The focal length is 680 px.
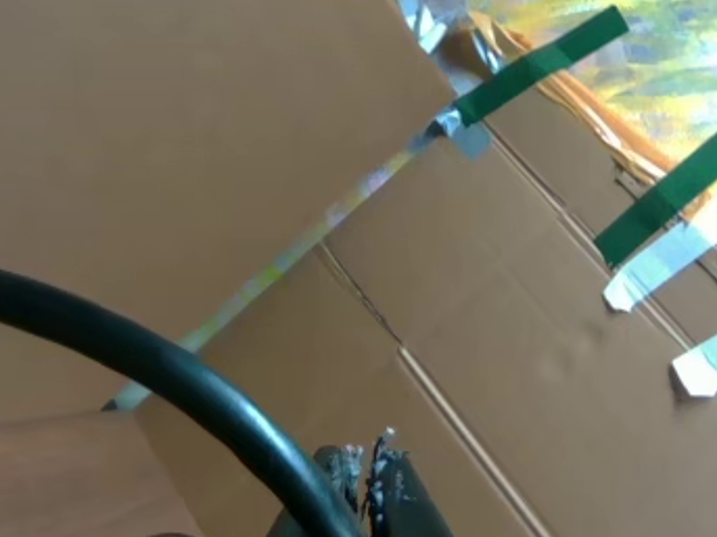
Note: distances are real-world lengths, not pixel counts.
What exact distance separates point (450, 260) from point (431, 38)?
335 millimetres

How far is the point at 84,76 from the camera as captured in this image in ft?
1.77

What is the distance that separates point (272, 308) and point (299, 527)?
1.04 meters

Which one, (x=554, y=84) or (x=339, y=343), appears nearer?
(x=554, y=84)

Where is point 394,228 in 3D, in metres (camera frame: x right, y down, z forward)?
(0.055, -0.061, 1.037)

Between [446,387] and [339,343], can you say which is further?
[339,343]

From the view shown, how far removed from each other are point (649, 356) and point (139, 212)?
666 mm

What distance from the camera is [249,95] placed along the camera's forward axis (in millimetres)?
681

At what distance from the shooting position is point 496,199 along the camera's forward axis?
98.7 centimetres

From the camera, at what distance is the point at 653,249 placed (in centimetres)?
90.9

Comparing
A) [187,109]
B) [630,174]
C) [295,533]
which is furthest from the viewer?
[630,174]

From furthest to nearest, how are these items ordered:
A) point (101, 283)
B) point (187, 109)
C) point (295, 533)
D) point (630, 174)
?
point (630, 174) → point (101, 283) → point (187, 109) → point (295, 533)

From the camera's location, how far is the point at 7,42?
47.8 centimetres

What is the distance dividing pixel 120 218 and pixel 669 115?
28.54 inches

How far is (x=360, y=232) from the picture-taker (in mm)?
1054

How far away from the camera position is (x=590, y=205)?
0.94 meters

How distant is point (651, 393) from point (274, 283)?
0.58m

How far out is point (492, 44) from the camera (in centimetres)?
97.9

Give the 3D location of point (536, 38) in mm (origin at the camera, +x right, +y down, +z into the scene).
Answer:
(263, -341, 986)

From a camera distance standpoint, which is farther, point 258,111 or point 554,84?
point 554,84

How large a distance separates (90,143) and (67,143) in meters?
0.02

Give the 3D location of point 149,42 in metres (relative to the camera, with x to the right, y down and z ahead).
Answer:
(-0.171, -0.185, 0.551)

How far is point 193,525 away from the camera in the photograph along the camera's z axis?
1090 millimetres
